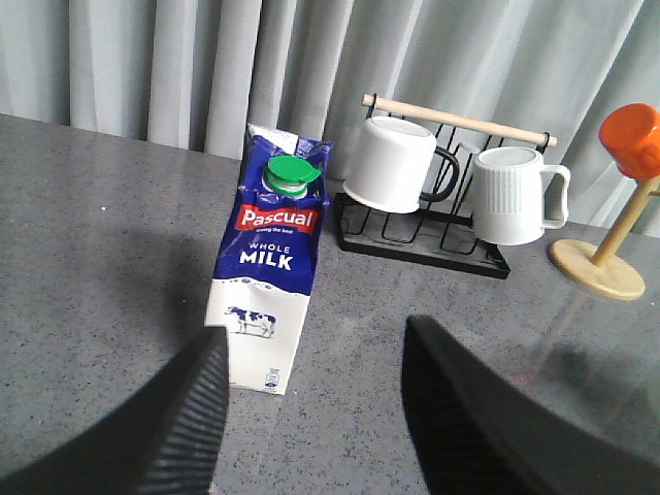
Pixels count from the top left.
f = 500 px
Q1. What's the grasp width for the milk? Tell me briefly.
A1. Maybe 2.7 inches.

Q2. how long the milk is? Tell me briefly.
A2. About 8.0 inches, I think.

